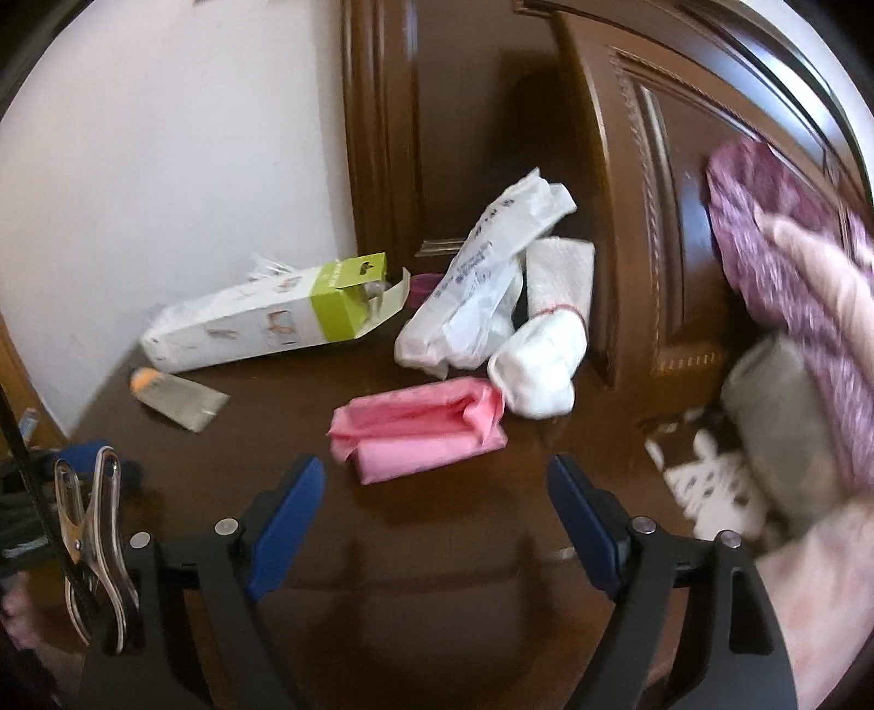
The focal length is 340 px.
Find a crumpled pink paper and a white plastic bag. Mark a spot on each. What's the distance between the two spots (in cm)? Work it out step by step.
Crumpled pink paper: at (421, 437), depth ~ 13.2 cm
White plastic bag: at (481, 290), depth ~ 16.5 cm
Gap in the image plane ~ 7.2 cm
Depth gap = 16.5 - 13.2 = 3.3 cm
Total distance = sqrt(gap in the image plane**2 + depth gap**2) = sqrt(7.2**2 + 3.3**2) = 7.9 cm
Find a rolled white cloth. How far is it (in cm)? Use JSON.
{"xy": [541, 366], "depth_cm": 16.8}
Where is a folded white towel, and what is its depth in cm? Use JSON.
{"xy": [563, 273], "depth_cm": 21.2}
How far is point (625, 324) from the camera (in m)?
0.20
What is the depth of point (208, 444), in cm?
16.9
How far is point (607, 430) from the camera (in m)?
0.17
